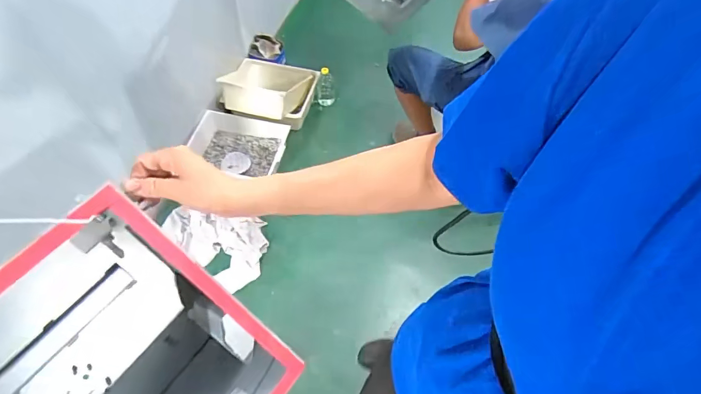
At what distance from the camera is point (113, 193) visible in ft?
1.286

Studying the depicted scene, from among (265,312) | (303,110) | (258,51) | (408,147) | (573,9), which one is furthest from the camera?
(258,51)

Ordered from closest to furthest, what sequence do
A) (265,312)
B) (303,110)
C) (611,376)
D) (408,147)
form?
(611,376), (408,147), (265,312), (303,110)

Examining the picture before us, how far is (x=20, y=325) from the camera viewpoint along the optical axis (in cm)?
58.9

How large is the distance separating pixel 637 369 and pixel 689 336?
0.029 m

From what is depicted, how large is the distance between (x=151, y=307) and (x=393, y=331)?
0.785 metres

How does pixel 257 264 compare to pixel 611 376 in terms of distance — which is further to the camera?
pixel 257 264

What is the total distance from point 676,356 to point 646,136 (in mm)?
95

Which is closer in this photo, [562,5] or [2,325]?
[562,5]

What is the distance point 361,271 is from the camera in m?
1.370

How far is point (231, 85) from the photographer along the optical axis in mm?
1501

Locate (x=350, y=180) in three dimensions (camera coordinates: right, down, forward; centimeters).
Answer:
(0.0, -1.7, 42.1)

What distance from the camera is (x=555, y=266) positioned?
21.7 centimetres

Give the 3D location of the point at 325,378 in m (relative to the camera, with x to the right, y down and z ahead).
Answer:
(-0.077, 0.556, 1.245)

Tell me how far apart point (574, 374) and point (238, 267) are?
4.190 feet

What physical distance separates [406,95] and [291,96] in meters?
0.463

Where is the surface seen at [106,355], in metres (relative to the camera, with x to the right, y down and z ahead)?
(-0.387, 0.252, 0.644)

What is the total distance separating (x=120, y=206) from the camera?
15.62 inches

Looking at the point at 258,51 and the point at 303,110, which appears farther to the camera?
the point at 258,51

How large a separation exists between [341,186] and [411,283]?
1012 mm

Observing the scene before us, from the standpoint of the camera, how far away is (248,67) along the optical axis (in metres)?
1.672

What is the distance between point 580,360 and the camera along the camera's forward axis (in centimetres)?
20.8

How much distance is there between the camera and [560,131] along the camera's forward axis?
218mm
